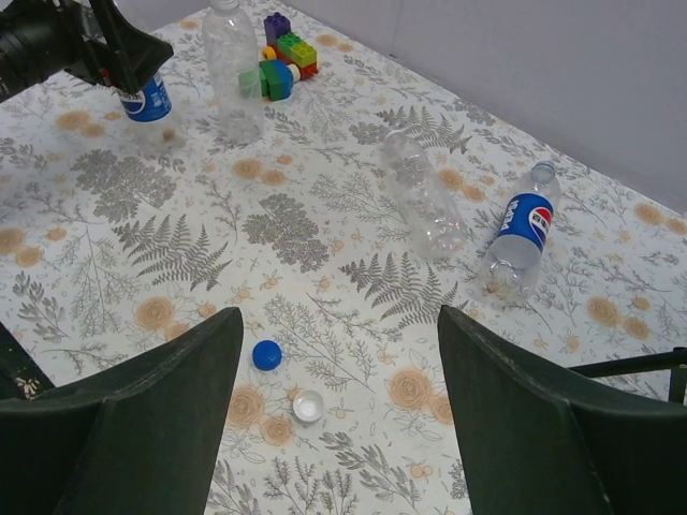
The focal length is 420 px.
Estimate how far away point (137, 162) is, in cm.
58.3
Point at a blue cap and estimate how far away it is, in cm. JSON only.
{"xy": [265, 353], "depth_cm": 43.9}
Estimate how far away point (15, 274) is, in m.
0.478
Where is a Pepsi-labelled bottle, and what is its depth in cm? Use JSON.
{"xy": [509, 268], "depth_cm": 50.8}
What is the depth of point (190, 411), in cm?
10.0
